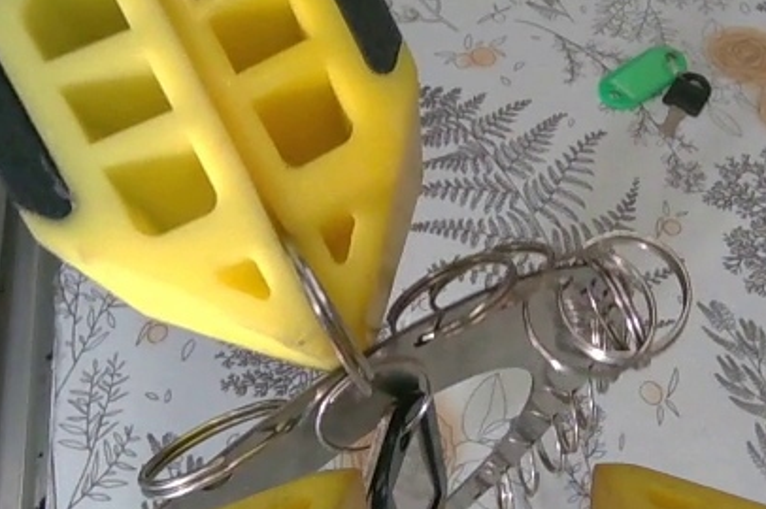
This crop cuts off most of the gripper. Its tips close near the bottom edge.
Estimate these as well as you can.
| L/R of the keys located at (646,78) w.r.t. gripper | right |
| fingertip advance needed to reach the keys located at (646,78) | 27.0 cm |
